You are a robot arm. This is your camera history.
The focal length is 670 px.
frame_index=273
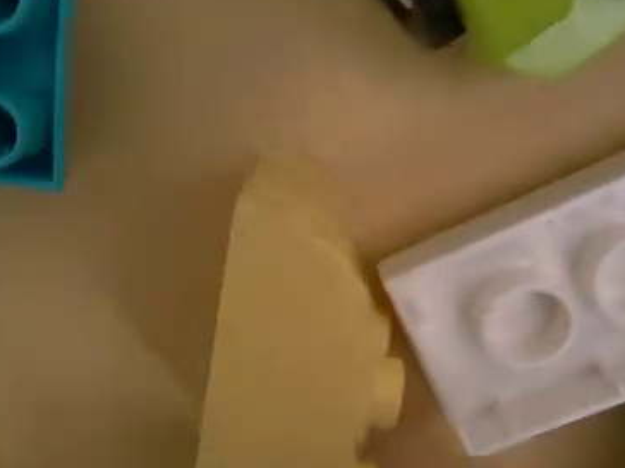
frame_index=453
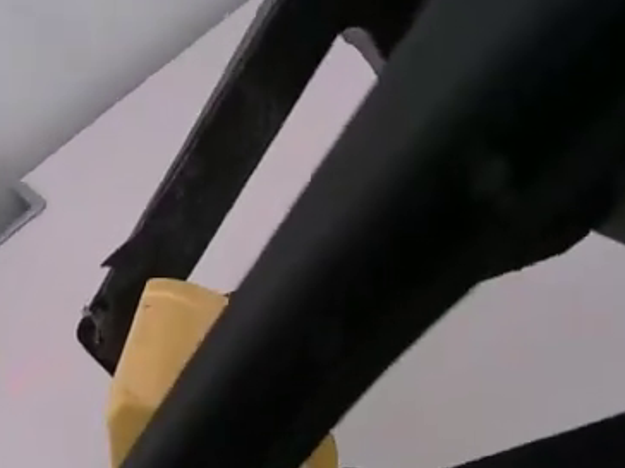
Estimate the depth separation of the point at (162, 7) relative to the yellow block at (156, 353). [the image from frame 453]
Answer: 37.8 cm
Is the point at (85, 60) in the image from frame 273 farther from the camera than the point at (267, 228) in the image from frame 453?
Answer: no
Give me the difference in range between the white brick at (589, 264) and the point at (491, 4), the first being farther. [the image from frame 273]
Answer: 2.1 cm
